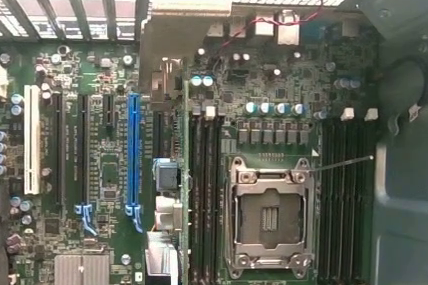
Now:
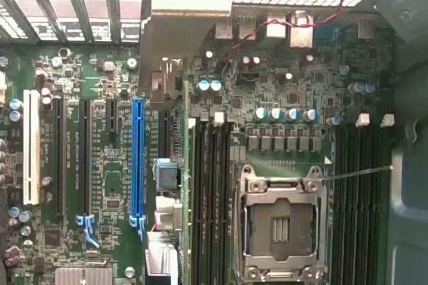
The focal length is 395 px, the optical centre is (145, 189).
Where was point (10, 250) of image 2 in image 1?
[12, 238]
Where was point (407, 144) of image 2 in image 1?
[390, 137]
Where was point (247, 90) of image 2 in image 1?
[238, 85]
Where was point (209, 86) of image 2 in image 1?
[201, 82]
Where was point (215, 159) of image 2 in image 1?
[207, 151]
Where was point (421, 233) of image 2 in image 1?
[402, 221]
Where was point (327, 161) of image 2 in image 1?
[314, 153]
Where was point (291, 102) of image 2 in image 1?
[280, 97]
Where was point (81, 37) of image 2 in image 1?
[79, 35]
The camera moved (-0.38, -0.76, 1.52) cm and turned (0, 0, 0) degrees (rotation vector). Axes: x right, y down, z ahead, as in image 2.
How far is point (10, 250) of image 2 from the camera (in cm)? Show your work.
Match in image 1: (12, 238)
Lens distortion: small
Without the rotation = (12, 238) rotated by (0, 0, 0) degrees = (12, 238)
Shift in y = 238 - 250 = -12 px
Pixels from centre = 238 - 189 = 49 px
Depth = (focal length × move down - pixels from centre × move ahead) / shift = (395 × (-0.76) - 49 × 1.52) / (-12) = (-300.2 - 74.48) / (-12) = -374.68 / (-12) = 31.2 cm
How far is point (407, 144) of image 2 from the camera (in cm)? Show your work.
Match in image 1: (390, 137)
Lens distortion: small
Without the rotation = (390, 137) rotated by (0, 0, 0) degrees = (390, 137)
Shift in x = 390 - 407 = -17 px
Pixels from centre = 390 - 145 = 245 px
Depth = (focal length × move right - pixels from centre × move ahead) / shift = (395 × (-0.38) - 245 × 1.52) / (-17) = (-150.1 - 372.4) / (-17) = -522.5 / (-17) = 30.7 cm
